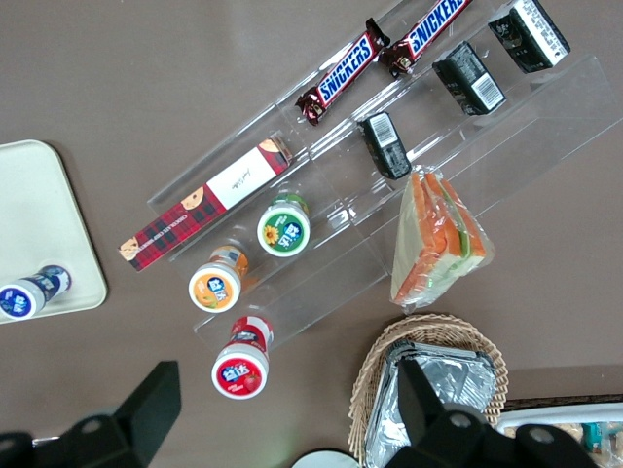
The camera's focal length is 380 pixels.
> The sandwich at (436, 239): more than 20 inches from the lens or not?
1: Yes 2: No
2
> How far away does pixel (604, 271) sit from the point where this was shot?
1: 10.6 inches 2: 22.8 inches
2
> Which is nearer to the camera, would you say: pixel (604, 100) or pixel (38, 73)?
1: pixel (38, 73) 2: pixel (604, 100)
2
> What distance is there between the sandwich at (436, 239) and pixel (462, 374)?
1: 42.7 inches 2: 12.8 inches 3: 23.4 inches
2
